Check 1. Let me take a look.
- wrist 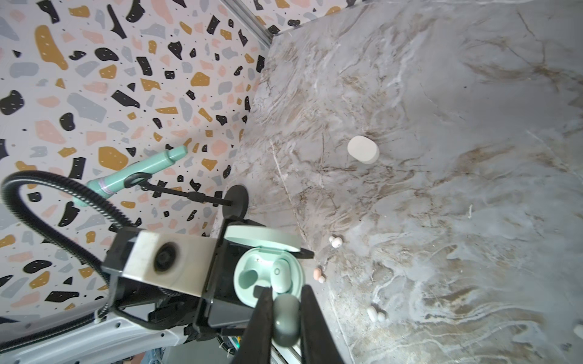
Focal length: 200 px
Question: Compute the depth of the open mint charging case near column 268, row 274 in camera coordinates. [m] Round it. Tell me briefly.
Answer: Approximately 0.16 meters.

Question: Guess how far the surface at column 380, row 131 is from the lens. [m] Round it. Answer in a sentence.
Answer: The camera is 0.39 meters from the surface at column 380, row 131.

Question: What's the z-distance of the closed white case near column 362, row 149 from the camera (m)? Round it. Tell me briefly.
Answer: Somewhere near 0.38 meters.

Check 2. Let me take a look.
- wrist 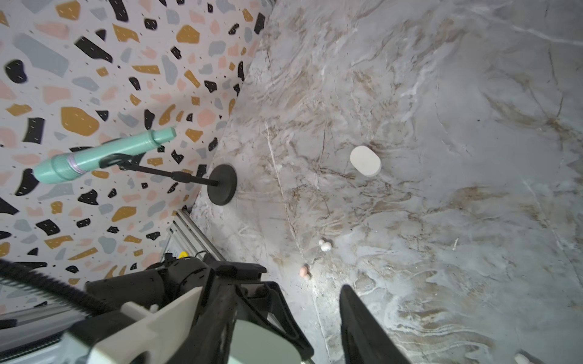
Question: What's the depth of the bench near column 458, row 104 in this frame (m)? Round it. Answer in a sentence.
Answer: It's about 0.33 meters away.

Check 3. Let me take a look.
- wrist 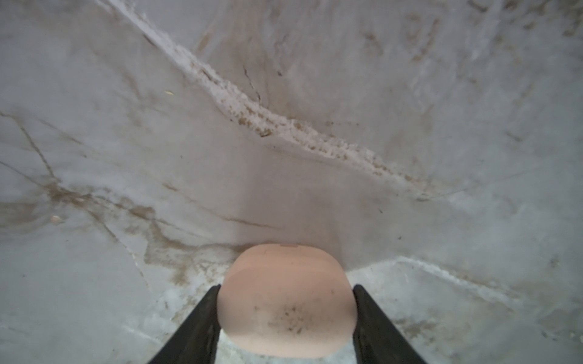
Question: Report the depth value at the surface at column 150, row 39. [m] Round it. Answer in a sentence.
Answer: It's about 0.09 meters away.

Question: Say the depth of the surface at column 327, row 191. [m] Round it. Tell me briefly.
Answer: About 0.10 meters from the camera.

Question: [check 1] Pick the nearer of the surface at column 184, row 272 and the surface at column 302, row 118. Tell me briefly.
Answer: Closer: the surface at column 184, row 272

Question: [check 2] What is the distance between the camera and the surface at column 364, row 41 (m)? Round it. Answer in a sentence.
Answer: I'd estimate 0.44 meters.

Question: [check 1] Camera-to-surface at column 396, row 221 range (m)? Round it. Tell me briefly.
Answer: Close to 0.34 meters.

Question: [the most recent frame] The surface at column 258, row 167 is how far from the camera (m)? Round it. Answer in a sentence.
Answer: The camera is 0.10 meters from the surface at column 258, row 167.

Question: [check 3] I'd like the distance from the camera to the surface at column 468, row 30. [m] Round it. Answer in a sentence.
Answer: The depth is 0.09 meters.

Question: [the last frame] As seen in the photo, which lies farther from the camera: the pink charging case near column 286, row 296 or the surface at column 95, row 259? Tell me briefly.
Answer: Probably the surface at column 95, row 259.

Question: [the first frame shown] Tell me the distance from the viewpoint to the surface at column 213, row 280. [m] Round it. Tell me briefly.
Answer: Close to 0.19 meters.

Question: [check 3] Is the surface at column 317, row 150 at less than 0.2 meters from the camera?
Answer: Yep.

